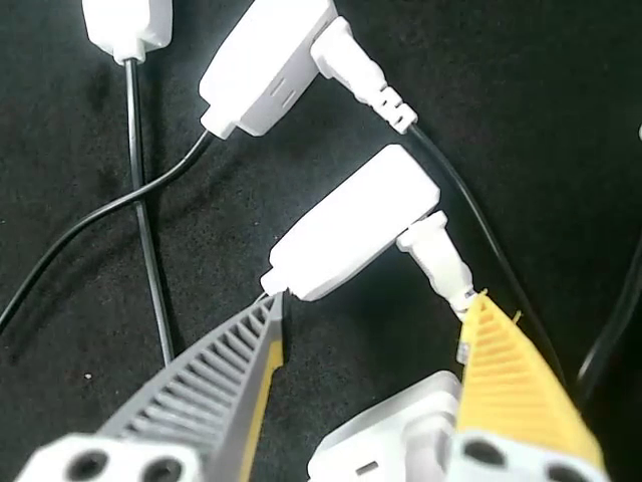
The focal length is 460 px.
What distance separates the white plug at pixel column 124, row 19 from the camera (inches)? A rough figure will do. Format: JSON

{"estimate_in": 7}

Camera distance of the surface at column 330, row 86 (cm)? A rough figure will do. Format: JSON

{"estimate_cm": 16}

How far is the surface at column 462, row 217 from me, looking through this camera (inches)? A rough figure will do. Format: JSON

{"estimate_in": 6}

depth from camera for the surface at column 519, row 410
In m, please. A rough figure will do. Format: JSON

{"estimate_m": 0.09}

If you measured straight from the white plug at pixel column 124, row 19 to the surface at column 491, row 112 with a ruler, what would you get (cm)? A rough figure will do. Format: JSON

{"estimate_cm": 13}

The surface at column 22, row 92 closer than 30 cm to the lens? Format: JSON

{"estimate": true}

